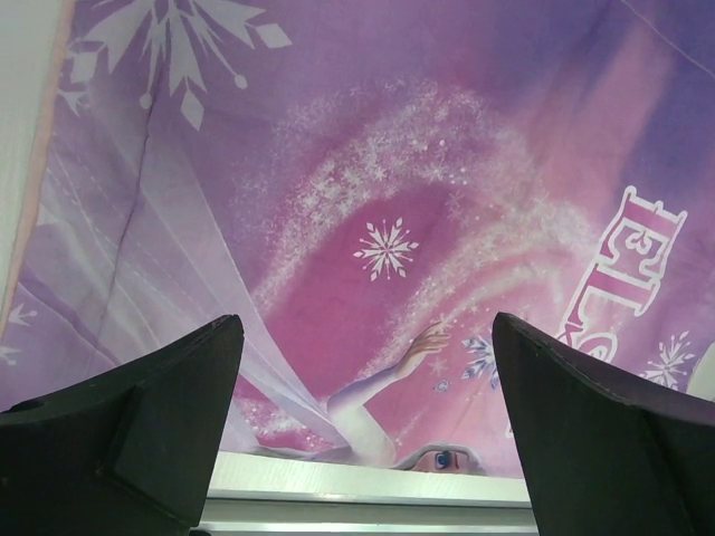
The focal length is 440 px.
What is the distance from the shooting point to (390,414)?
1.114ft

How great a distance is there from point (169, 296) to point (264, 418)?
0.365 feet

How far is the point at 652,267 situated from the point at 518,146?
0.177 metres

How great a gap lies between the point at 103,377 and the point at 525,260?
0.963 feet

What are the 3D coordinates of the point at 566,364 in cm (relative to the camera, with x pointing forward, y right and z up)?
(9.6, 4.5, -2.1)

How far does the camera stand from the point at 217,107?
0.772ft

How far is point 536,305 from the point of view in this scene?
1.122 feet

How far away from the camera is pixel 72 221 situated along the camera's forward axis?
0.234 meters

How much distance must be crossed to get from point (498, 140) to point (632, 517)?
25.6 centimetres

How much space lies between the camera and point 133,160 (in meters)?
0.232

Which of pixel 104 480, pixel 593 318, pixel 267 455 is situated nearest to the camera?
pixel 104 480

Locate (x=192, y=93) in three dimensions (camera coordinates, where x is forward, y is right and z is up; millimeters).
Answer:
(230, -90, 93)

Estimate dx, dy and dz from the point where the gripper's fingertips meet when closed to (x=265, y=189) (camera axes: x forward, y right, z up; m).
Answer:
(0.107, -0.059, 0.066)

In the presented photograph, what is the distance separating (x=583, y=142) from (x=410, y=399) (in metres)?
0.229

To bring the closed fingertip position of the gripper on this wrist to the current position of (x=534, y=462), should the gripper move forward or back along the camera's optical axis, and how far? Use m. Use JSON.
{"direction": "back", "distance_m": 0.037}

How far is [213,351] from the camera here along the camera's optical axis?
12.2 cm

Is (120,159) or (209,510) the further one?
(209,510)

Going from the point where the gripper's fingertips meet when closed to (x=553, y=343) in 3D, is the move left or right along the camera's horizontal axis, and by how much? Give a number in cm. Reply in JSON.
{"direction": "right", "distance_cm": 4.8}

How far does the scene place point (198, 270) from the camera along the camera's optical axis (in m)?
0.261

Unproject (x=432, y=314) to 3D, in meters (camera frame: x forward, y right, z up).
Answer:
(0.319, 0.051, -0.033)

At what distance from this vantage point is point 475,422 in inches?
14.56

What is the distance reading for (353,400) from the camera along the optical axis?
0.325 metres

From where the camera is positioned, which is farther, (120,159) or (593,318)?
(593,318)

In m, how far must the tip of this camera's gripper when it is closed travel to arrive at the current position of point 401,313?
0.164

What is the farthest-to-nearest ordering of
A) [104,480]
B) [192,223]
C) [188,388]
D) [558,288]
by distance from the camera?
1. [558,288]
2. [192,223]
3. [188,388]
4. [104,480]

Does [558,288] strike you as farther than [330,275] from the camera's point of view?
Yes

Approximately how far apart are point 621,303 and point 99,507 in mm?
397
